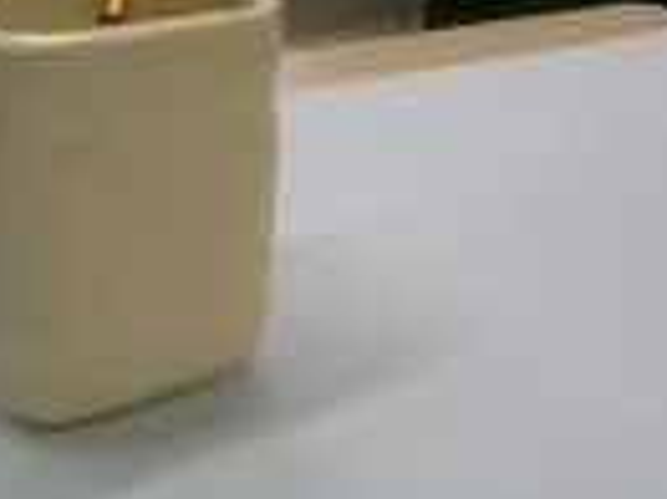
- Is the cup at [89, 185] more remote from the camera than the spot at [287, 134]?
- no
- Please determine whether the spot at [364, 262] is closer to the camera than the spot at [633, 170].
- yes
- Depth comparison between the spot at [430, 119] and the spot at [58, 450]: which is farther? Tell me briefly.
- The spot at [430, 119], I'd say.
